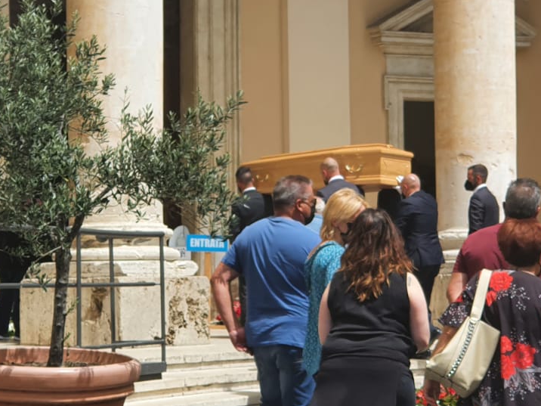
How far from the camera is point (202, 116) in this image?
720 cm

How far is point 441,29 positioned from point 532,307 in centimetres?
898

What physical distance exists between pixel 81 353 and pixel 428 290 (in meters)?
6.24

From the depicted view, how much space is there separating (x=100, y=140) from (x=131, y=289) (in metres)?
3.81

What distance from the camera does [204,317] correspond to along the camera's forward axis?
1183cm

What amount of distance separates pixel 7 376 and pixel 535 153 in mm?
14023

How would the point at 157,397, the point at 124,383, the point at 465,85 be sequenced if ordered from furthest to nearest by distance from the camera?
the point at 465,85 > the point at 157,397 > the point at 124,383

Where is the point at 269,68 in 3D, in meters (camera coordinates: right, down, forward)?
(-0.01, -1.65, 18.25)

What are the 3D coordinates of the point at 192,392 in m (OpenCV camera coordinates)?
(-0.54, 1.30, 10.39)

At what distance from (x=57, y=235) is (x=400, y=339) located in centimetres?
187

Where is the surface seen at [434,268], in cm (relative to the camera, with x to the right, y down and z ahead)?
(134, 53, 1224)

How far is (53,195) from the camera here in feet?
22.3

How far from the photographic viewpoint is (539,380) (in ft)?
18.8

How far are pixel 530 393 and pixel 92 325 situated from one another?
5.97 m

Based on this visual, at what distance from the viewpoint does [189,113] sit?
730 cm

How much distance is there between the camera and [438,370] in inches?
228

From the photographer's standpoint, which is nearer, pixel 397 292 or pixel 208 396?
pixel 397 292

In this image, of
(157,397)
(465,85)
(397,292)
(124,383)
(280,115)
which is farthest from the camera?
(280,115)

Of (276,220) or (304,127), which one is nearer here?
(276,220)

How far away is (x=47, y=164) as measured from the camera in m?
6.73

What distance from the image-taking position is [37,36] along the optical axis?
683 centimetres

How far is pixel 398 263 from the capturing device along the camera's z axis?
19.3 ft

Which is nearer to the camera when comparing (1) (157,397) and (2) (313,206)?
(2) (313,206)
